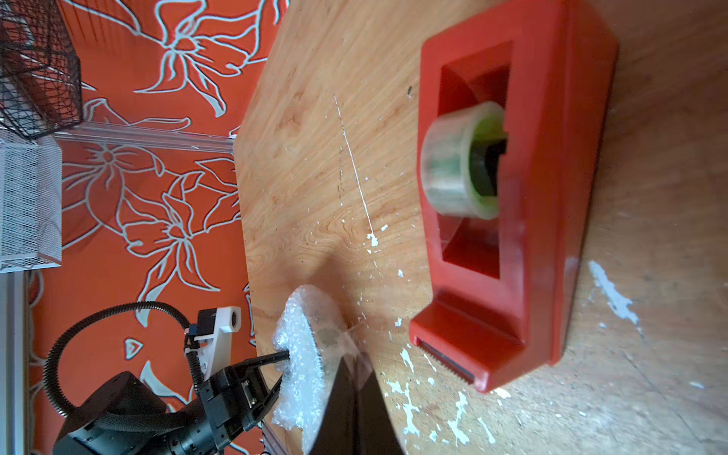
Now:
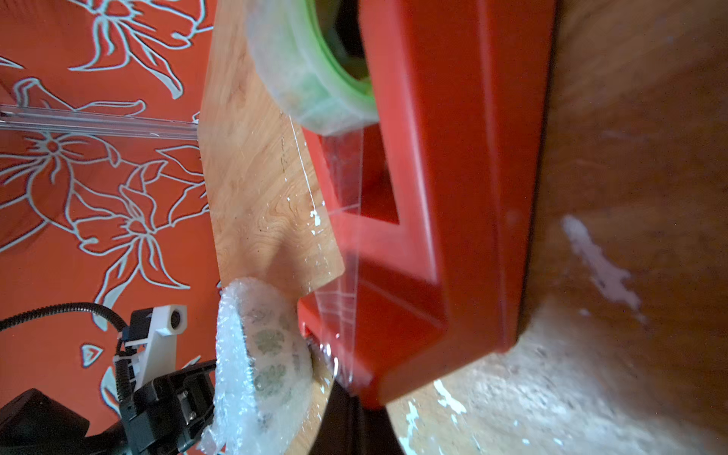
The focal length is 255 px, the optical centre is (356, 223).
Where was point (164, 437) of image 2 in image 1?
[234, 416]
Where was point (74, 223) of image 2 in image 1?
[123, 226]
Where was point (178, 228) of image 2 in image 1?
[212, 234]
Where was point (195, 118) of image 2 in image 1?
[231, 134]
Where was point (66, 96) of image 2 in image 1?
[125, 113]
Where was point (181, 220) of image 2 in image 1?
[215, 227]
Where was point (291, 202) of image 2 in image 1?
[346, 224]
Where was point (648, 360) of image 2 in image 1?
[643, 356]
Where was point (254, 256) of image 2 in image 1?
[296, 265]
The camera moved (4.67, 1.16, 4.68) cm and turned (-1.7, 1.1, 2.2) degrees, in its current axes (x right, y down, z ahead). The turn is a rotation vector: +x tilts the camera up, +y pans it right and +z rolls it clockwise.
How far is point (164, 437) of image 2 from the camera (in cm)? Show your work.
Match in image 1: (234, 416)
Lens distortion: small, but non-square pixels can throw off triangulation
Estimated depth ~ 23.8 cm
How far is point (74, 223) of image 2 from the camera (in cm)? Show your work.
Match in image 1: (123, 226)
Lens distortion: small
With the camera's turn undone = (123, 226) rotated by (1.7, -1.1, -2.2) degrees = (114, 228)
Parallax in x = 114 - 74 = 40 px
Pixels from centre = 114 - 356 = -242 px
Depth = (focal length * move right - pixels from centre * move ahead) / parallax = (255 * 4.67 - (-242) * 4.68) / 40 = (1190.85 - (-1132.56)) / 40 = 2323.41 / 40 = 58.1 cm
